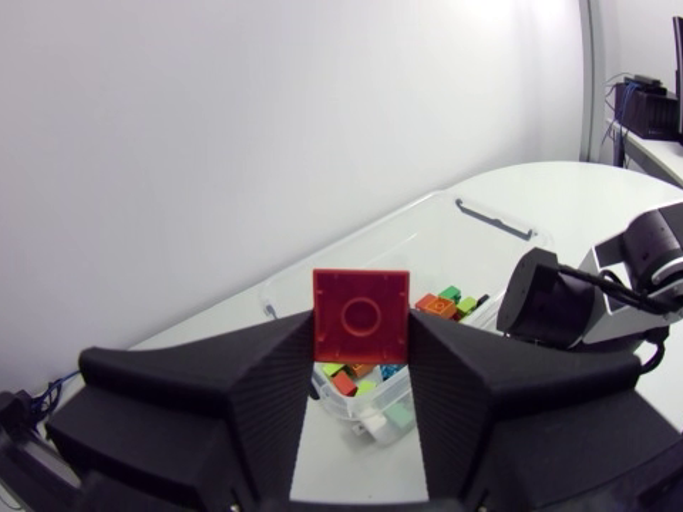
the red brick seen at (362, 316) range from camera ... 4.1 in
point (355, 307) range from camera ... 4.1 in
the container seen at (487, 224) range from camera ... 14.8 in
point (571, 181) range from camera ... 27.1 in
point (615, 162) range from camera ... 42.4 in
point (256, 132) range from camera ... 20.6 in
